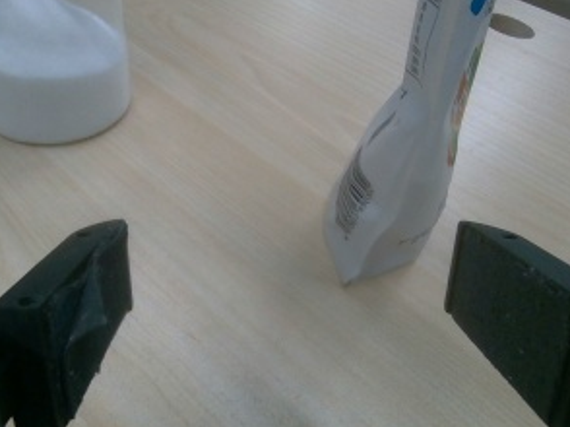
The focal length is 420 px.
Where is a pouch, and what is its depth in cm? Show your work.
Location: (406, 165)
Edge pixels: (376, 113), (456, 147)
Apparent span = sqrt((456 - 376)^2 + (147 - 113)^2) = 87 px
Actual span: about 3.0 cm
Depth = focal length * actual span / apparent span = 420 * 3.0 / 87 = 14.5 cm
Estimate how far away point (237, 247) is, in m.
0.18
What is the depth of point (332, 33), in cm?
32.4
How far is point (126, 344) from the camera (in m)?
0.15
